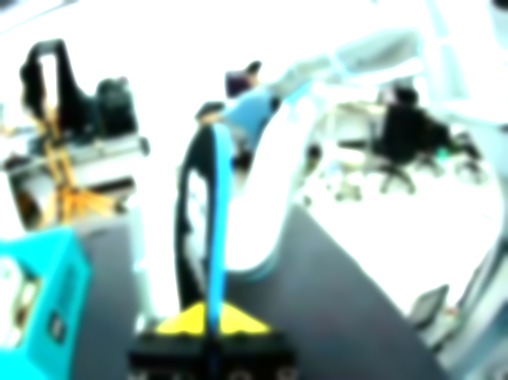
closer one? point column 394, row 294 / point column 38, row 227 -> point column 394, row 294
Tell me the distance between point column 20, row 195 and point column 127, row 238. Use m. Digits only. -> 2.78
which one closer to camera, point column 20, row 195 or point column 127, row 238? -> point column 127, row 238
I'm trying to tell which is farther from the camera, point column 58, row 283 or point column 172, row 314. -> point column 58, row 283
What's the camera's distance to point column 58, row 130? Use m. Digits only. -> 1.76
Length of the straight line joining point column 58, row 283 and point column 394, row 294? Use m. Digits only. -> 1.66
